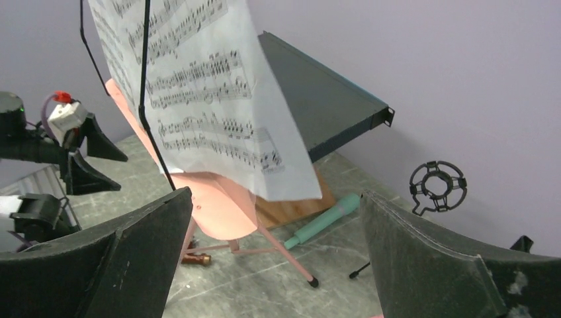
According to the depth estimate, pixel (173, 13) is 17.6 centimeters from the camera.
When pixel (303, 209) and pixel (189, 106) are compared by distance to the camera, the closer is pixel (189, 106).
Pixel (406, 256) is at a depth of 9.1 centimeters.
